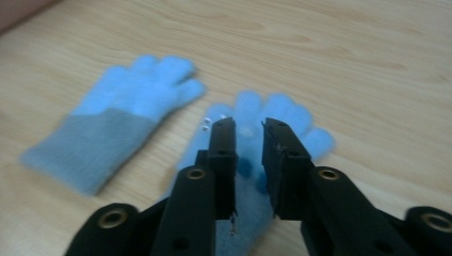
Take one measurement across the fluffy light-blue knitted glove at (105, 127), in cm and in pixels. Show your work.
Actual span ≈ 12.7 cm
Edges: (53, 176), (180, 58)
Span in pixels = √((180 - 53)² + (176 - 58)²) = 173 px
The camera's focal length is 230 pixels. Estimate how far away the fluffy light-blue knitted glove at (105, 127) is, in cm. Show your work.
Depth = focal length × actual span / span in pixels = 230 × 12.7 / 173 = 16.9 cm
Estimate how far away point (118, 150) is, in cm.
14.8
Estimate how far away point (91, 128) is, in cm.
15.7
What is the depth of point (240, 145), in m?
0.160
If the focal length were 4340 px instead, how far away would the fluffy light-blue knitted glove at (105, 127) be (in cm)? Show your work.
Depth = focal length × actual span / span in pixels = 4340 × 12.7 / 173 = 318.6 cm
